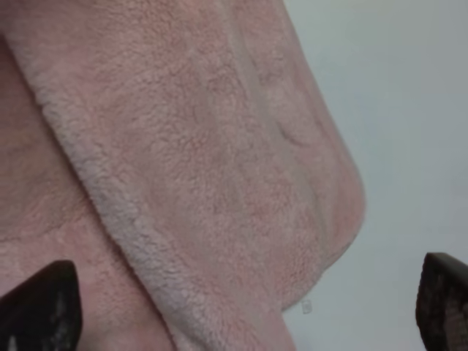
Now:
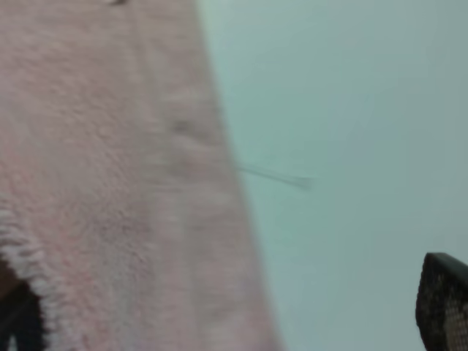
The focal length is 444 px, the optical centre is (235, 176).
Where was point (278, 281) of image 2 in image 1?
[314, 57]
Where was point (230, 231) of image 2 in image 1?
[266, 12]
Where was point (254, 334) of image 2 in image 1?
[297, 98]
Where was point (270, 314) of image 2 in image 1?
[309, 83]
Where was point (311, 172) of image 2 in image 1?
out of view
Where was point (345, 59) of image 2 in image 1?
out of view
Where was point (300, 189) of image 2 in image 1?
out of view
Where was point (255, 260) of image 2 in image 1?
[290, 37]
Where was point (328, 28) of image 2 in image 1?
out of view
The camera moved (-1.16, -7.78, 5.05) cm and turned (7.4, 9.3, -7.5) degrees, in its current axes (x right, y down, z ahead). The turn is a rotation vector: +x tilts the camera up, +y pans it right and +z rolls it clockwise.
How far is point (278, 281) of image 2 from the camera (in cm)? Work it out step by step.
Match in image 1: (314, 57)
Lens distortion: small
With the camera's turn undone = (314, 57) rotated by (-7.4, -9.3, 7.5) degrees = (251, 124)
Disparity in y = 124 − 281 = -157 px
Pixels from centre = 124 − 176 = -52 px
Depth = (focal length × move down − pixels from centre × move ahead) ÷ disparity = (444 × (-7.78) − (-52) × 5.05) ÷ (-157) = (-3454.32 − (-262.6)) ÷ (-157) = -3191.72 ÷ (-157) = 20.3 cm
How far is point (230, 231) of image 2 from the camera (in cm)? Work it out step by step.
Match in image 1: (266, 12)
Lens distortion: small
With the camera's turn undone = (266, 12) rotated by (-7.4, -9.3, 7.5) degrees = (211, 75)
Disparity in y = 75 − 231 = -156 px
Pixels from centre = 75 − 176 = -101 px
Depth = (focal length × move down − pixels from centre × move ahead) ÷ disparity = (444 × (-7.78) − (-101) × 5.05) ÷ (-156) = (-3454.32 − (-510.05)) ÷ (-156) = -2944.27 ÷ (-156) = 18.9 cm
